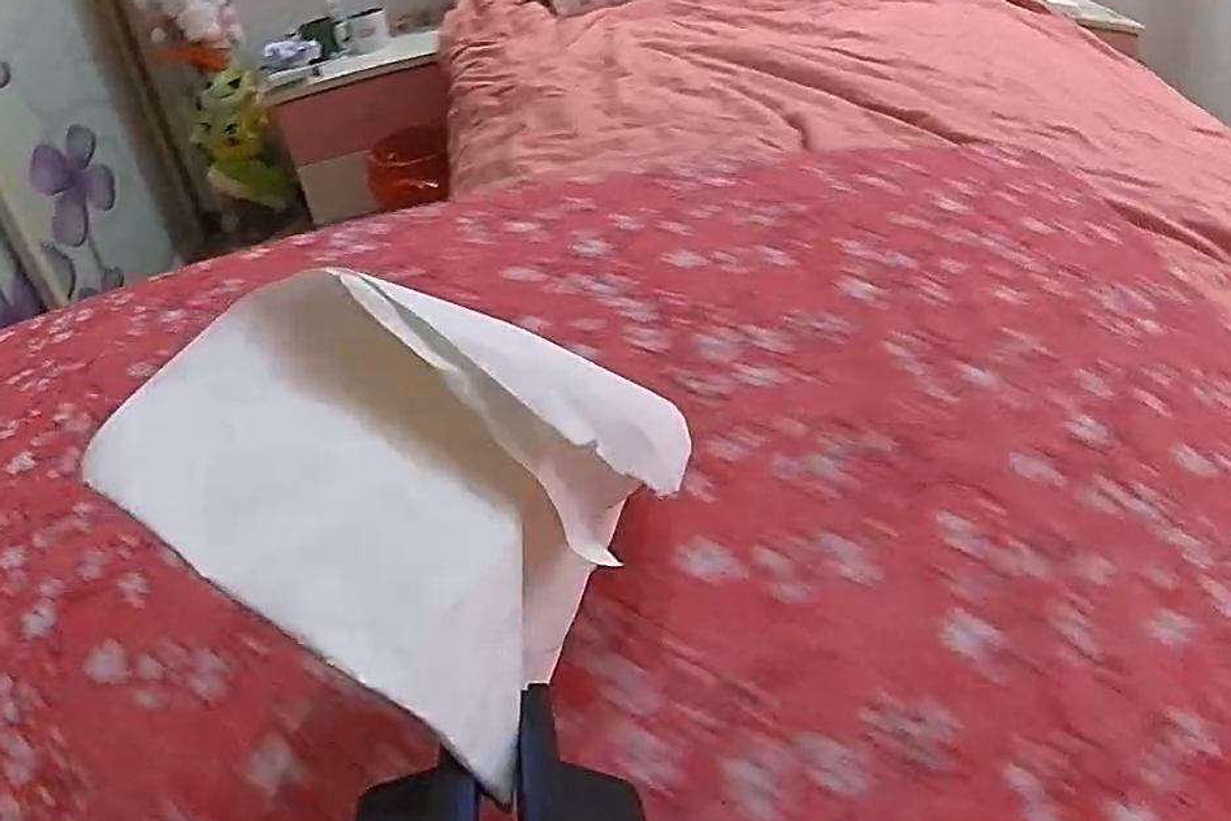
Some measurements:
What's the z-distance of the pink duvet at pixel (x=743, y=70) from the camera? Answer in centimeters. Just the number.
111.7

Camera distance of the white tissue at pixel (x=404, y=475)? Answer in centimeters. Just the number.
11.5

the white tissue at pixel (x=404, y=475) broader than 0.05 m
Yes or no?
yes

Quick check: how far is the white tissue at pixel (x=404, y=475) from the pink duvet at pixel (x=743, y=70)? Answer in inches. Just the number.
51.0

